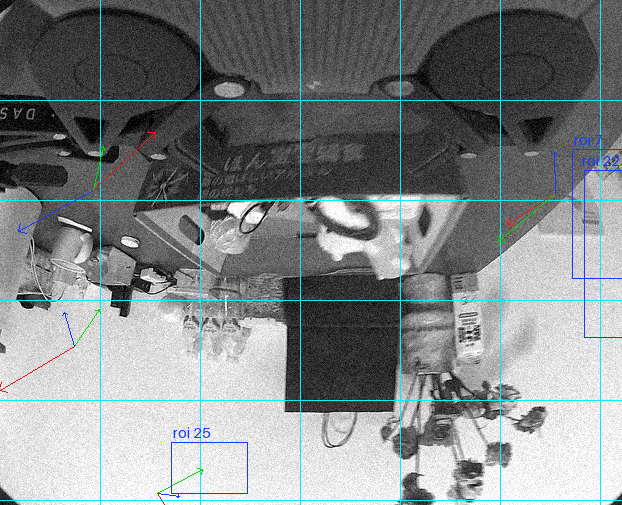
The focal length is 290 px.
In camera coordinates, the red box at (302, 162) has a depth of 24.9 cm.
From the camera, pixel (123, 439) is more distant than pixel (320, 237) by 22.7 cm.
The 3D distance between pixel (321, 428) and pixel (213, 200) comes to 65.6 cm.
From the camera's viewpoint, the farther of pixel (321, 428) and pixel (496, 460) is pixel (321, 428).
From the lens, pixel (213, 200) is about 24.6 cm away.
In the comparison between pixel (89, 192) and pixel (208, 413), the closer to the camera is pixel (89, 192).
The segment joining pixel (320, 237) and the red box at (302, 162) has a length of 16.5 cm.
